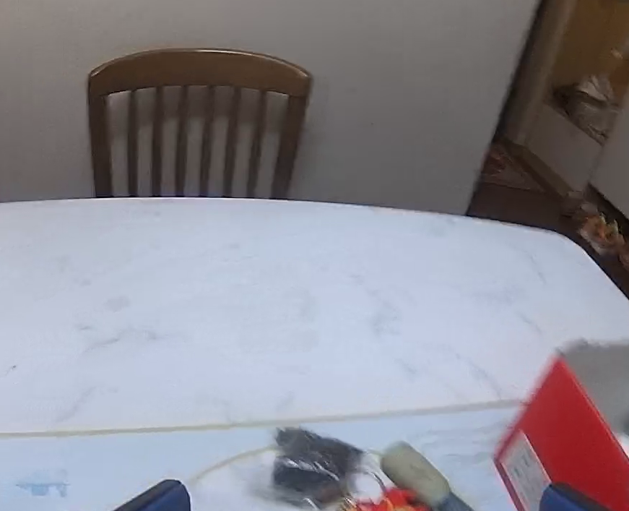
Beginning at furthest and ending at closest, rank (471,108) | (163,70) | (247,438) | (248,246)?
1. (471,108)
2. (163,70)
3. (248,246)
4. (247,438)

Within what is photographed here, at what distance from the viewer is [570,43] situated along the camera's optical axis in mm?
2630

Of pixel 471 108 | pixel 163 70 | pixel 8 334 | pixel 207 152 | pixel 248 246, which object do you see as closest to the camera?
pixel 8 334

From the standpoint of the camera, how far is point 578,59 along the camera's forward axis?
2596 millimetres

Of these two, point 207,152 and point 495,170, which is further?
point 495,170

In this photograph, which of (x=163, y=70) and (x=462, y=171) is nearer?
(x=163, y=70)

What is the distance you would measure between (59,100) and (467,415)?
3.483 ft

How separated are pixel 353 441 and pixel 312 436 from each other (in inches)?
1.84

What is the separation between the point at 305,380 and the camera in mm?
384

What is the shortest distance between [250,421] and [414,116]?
1.07 metres

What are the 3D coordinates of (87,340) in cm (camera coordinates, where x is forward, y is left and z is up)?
(38.5, 17.5, -5.9)

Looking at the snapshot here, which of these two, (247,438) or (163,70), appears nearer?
(247,438)

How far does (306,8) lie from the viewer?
107.1 centimetres

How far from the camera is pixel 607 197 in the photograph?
2.35 meters

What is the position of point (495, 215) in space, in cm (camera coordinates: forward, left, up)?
(232.1, -79.7, 19.6)

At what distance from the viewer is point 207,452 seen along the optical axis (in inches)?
12.64

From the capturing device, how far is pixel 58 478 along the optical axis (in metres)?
0.29

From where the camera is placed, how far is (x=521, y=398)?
398 mm

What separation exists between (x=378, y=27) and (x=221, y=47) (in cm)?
33.9

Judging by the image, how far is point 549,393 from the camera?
0.29m

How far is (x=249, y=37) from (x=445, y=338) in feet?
2.87

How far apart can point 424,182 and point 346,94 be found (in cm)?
33.7

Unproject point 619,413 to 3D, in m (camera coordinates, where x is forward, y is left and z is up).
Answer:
(0.353, -0.235, -0.114)
